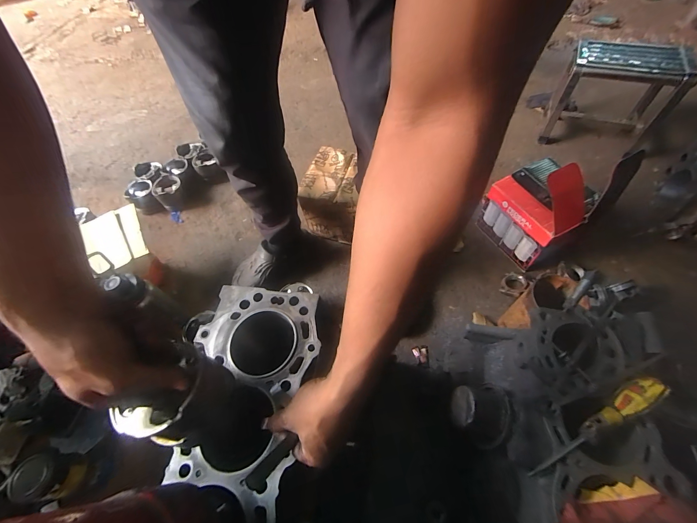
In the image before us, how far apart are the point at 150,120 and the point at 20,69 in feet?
4.518

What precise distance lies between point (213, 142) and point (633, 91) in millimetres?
1343

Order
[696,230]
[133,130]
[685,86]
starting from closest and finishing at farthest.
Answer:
[696,230]
[685,86]
[133,130]

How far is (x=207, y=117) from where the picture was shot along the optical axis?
44.9cm

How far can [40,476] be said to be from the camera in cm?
51.1

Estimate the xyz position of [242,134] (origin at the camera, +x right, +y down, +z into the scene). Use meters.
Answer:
(-0.167, -0.200, 0.466)

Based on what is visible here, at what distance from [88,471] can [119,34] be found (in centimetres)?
245.9

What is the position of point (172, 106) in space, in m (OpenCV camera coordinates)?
(-0.842, -0.737, 1.409)

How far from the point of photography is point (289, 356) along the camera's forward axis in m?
0.404

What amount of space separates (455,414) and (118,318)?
1.534ft

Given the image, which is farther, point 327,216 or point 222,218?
point 222,218

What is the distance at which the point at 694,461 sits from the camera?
50.4 cm

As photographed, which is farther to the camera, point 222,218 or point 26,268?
point 222,218

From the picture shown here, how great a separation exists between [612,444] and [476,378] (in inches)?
8.60

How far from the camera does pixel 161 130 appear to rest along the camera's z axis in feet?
4.246

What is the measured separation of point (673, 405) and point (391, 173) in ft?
2.054

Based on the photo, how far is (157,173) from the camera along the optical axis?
3.317ft

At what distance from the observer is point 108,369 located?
0.227 m

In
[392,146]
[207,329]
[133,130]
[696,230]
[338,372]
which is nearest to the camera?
[392,146]

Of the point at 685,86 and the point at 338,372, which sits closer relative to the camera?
the point at 338,372

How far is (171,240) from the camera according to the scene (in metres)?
0.958

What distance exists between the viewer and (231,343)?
0.419 meters

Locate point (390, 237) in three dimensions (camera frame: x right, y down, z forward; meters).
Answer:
(0.030, -0.017, 0.207)
